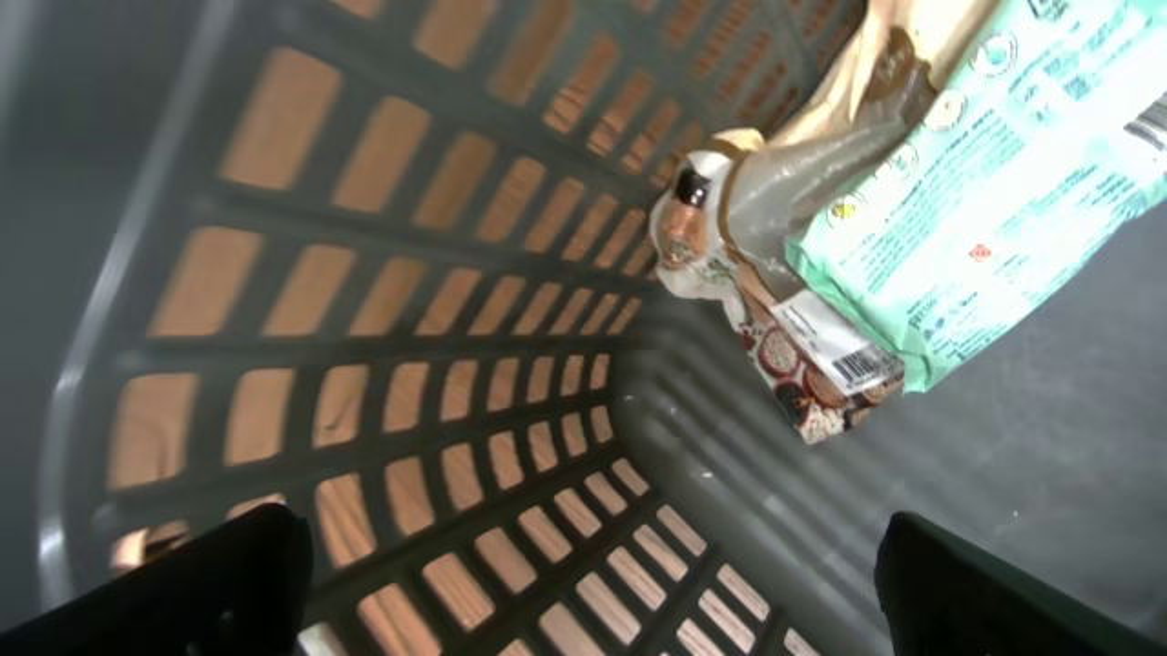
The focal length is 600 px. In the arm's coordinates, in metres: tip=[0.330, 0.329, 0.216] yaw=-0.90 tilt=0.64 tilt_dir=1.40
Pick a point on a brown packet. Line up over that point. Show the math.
Brown packet: pixel (810, 363)
Where the gripper would land: (771, 407)
Error right in the picture ~ 0.020 m
Error up in the picture ~ 0.021 m
Picture right, in the arm's axes = (cos(yaw), sin(yaw)) = (cos(-0.90), sin(-0.90)) = (0.622, -0.783)
Picture up, in the arm's axes = (-sin(yaw), cos(yaw)) = (0.783, 0.622)
Move = error right * picture right + error up * picture up = 0.020 * (0.622, -0.783) + 0.021 * (0.783, 0.622) = (0.029, -0.003) m
Target = tip + move = (0.330, 0.329) + (0.029, -0.003) = (0.359, 0.326) m
Distance to move = sqrt(0.029**2 + (-0.003)**2) = 0.029 m
Lined up before moving (within 0.02 m)? 0.029 >= 0.02, so no
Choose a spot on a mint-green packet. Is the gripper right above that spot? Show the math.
Mint-green packet: pixel (983, 163)
Where the gripper would land: (771, 407)
Error right in the picture ~ 0.073 m
Error up in the picture ~ 0.086 m
Picture right, in the arm's axes = (cos(yaw), sin(yaw)) = (cos(-0.90), sin(-0.90)) = (0.622, -0.783)
Picture up, in the arm's axes = (-sin(yaw), cos(yaw)) = (0.783, 0.622)
Move = error right * picture right + error up * picture up = 0.073 * (0.622, -0.783) + 0.086 * (0.783, 0.622) = (0.113, -0.004) m
Target = tip + move = (0.330, 0.329) + (0.113, -0.004) = (0.443, 0.325) m
Distance to move = sqrt(0.113**2 + (-0.004)**2) = 0.113 m
Lined up (within 0.02 m)? 0.113 >= 0.02, so no
